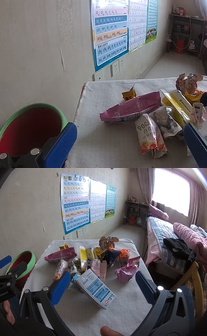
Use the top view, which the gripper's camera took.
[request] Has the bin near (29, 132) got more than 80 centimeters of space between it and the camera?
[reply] Nope.
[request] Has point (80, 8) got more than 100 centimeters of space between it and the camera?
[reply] Nope.
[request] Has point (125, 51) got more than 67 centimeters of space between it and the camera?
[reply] Yep.
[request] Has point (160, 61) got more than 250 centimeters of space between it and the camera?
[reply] Nope.
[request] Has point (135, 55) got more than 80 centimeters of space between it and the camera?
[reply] Yep.
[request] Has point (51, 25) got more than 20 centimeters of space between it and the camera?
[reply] Yep.
